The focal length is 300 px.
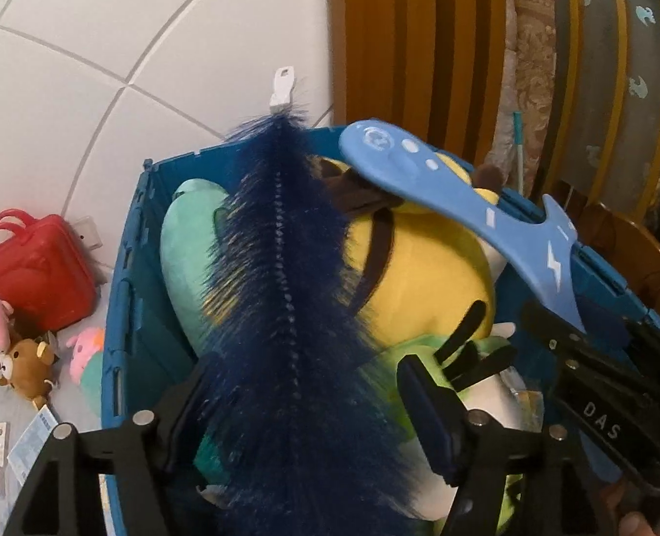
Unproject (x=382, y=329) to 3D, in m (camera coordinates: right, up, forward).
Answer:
(0.033, -0.038, 0.183)

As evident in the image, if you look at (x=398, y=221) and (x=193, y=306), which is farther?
(x=193, y=306)

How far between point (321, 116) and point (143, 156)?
16.32 inches

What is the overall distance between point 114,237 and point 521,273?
74.8 centimetres

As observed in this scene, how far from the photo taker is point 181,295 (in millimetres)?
227

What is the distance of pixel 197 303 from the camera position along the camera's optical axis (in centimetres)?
21.9

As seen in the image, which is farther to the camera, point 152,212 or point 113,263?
point 113,263

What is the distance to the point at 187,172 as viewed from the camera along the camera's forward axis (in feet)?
1.375

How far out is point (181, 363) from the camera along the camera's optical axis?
224mm

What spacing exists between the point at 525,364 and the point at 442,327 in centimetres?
22.5

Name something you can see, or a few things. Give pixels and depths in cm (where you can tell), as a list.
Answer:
- tiled wall (64, 71)
- mint green plush (182, 242): 22.3 cm
- red bag (40, 271)
- brown bear plush (25, 364)
- blue crate (133, 291): 18.0 cm
- dark blue feather duster (280, 291)

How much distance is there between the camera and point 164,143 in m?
0.522

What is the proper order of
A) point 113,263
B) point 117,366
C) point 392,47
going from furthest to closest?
1. point 113,263
2. point 392,47
3. point 117,366

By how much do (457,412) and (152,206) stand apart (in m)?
0.341

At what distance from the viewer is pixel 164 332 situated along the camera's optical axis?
8.07 inches

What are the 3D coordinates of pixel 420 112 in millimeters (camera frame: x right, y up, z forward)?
(206, 348, 593)

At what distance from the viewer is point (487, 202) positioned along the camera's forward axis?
0.541 feet

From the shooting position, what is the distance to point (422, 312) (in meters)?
0.181
